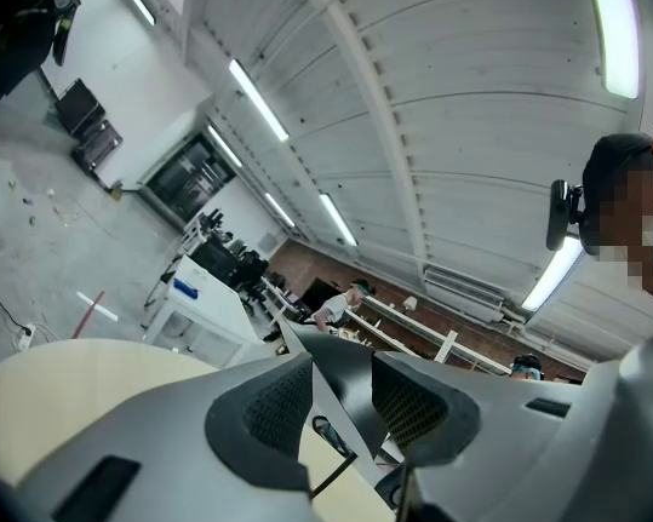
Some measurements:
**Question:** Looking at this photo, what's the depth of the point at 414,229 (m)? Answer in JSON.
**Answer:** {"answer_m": 2.19}

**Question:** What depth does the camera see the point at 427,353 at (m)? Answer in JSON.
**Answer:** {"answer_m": 2.48}

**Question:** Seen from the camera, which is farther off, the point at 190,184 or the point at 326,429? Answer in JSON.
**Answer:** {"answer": "point at 190,184"}

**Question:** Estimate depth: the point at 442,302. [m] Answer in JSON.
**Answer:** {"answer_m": 2.83}

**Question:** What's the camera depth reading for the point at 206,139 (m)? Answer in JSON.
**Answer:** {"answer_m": 3.92}

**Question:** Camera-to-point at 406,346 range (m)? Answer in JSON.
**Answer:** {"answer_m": 2.70}

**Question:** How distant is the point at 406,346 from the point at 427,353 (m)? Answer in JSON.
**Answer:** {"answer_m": 0.35}

